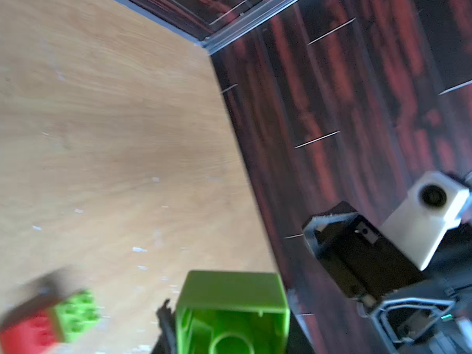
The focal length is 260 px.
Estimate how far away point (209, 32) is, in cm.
75.1
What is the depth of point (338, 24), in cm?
65.1
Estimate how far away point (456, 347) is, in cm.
29.7
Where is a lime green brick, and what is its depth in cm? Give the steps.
Pixel: (75, 315)
Edges: (67, 299), (83, 333)
Apparent span = √((83 - 67)² + (333 - 299)²) = 38 px
Physical span ≈ 3.3 cm
Distance from the camera = focal length × physical span / apparent span = 260 × 3.3 / 38 = 22.6 cm
